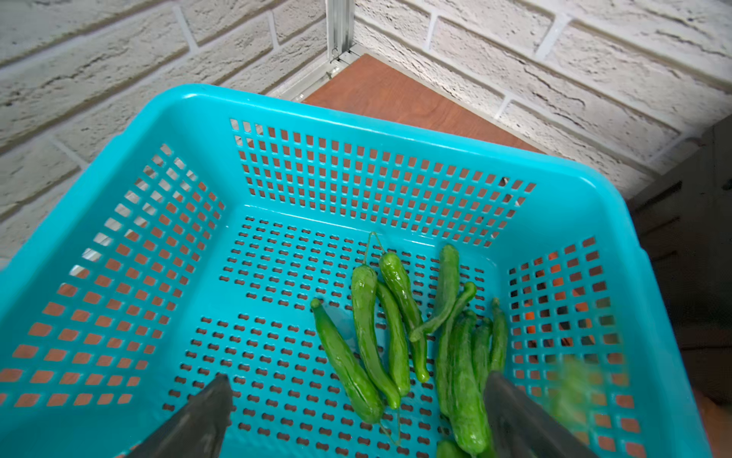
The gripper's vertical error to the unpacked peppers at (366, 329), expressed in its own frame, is 7 cm down.
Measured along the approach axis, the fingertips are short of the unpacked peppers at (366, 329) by 10 cm.
